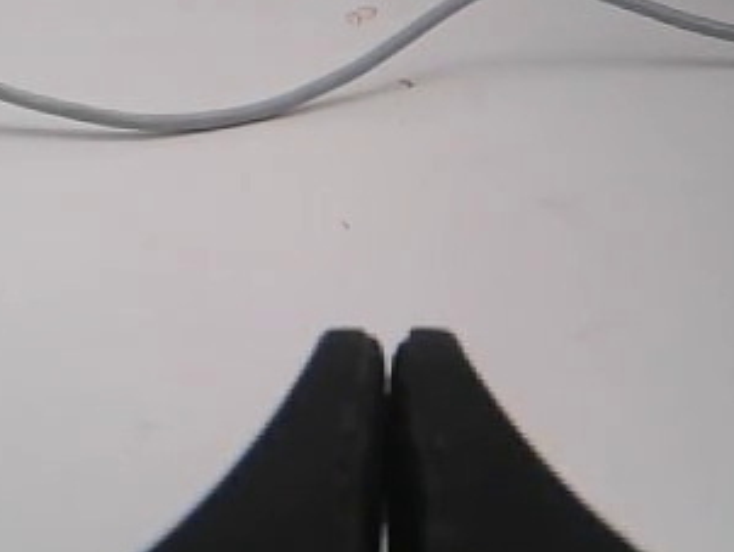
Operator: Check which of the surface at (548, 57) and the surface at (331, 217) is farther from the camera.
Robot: surface at (548, 57)
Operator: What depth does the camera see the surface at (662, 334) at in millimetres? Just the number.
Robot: 386
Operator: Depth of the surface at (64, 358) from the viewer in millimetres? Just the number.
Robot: 400
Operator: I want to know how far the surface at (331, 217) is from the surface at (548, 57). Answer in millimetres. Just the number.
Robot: 140
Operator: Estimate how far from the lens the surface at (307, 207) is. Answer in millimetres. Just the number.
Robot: 451
